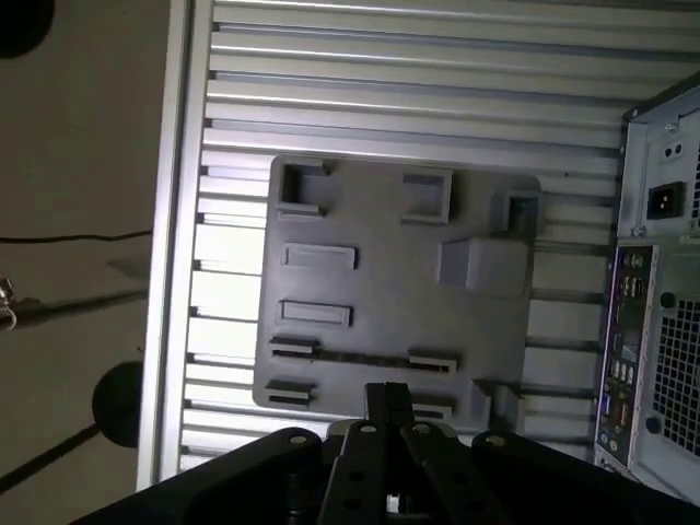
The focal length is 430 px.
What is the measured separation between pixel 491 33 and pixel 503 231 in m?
0.16

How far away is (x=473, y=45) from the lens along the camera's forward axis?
34.8 centimetres

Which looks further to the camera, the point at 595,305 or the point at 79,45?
the point at 79,45

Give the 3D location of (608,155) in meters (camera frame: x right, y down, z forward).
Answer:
(0.208, -0.090, 0.346)

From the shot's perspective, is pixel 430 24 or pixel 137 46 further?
pixel 137 46

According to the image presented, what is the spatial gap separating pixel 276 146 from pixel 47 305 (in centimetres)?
36.3

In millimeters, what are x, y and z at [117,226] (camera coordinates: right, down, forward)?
(-628, -108, 1157)

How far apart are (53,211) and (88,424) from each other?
597 mm

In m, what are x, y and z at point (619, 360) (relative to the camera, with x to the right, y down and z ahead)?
(0.201, 0.070, 0.319)

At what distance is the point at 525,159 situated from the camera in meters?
0.35

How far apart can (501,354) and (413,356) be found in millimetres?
74

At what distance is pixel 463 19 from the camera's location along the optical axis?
34.7 centimetres

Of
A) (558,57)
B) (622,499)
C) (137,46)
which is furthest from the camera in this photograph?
(137,46)

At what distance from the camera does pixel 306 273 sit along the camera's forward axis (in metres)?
0.35

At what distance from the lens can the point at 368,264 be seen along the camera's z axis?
348 mm

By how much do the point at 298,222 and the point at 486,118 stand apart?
0.571 ft

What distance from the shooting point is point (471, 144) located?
13.77 inches

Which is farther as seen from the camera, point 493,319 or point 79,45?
point 79,45

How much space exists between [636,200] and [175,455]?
430mm

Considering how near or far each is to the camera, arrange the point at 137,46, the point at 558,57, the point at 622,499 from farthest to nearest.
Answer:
the point at 137,46 > the point at 558,57 > the point at 622,499

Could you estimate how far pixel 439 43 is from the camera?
0.35 m

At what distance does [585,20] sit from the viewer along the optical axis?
34.3cm

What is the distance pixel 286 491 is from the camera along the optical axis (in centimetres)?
10.5
